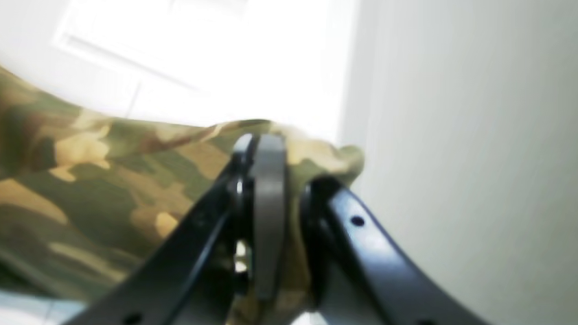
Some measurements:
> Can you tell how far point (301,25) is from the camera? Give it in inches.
26.9 inches.
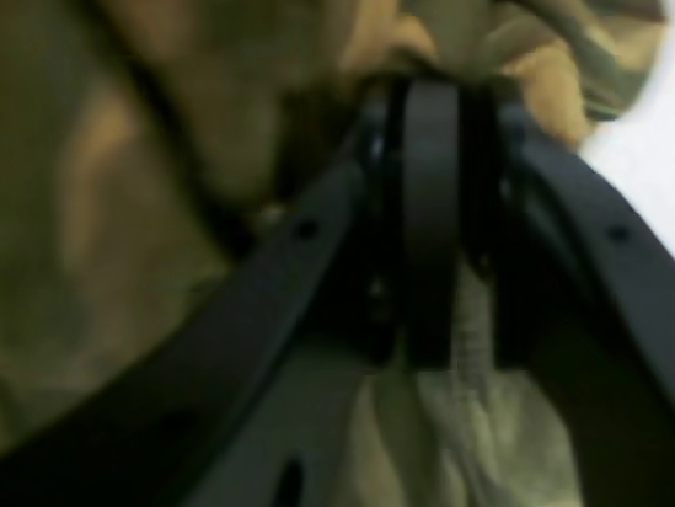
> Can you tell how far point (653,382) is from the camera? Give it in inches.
2.3 inches.
